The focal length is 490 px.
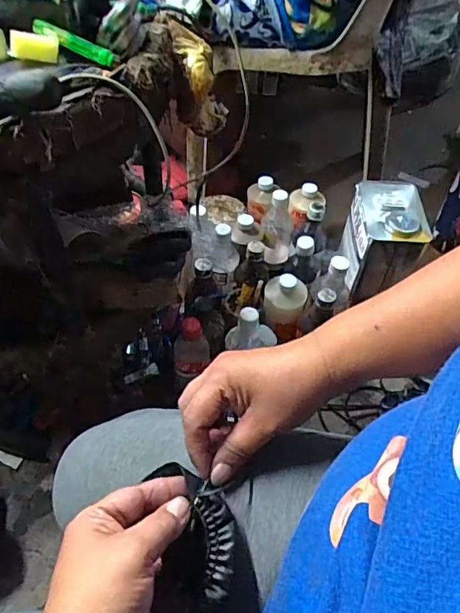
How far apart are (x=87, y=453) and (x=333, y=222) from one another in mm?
958

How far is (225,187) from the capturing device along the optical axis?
1.093m

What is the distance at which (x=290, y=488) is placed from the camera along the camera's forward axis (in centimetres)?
34.9

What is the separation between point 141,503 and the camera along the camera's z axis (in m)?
0.319

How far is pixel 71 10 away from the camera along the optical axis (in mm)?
456

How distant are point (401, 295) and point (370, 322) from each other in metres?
0.028

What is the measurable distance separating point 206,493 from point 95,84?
0.337 m

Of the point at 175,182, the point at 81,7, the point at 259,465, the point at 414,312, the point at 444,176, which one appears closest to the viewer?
the point at 414,312

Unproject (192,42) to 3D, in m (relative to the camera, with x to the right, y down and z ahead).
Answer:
(-0.038, -0.269, 0.501)

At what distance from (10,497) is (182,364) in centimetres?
32.4

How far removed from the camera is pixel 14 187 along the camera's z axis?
407mm

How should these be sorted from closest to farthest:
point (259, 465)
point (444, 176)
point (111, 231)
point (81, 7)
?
point (259, 465) < point (81, 7) < point (111, 231) < point (444, 176)

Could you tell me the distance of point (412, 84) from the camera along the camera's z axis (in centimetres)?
146.6

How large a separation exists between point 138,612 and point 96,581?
0.027 meters

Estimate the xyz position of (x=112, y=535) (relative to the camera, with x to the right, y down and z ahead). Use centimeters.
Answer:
(-6.9, 13.4, 28.7)

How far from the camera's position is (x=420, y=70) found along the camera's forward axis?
4.721 ft

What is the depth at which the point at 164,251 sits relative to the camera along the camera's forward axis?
0.602 metres

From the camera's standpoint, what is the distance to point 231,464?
1.133 ft

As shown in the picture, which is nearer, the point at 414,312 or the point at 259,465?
the point at 414,312

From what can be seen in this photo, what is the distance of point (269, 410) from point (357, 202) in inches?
24.93

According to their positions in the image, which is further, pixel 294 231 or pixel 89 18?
pixel 294 231

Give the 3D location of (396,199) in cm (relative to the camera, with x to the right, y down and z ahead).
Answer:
(29.5, -18.9, 87.0)
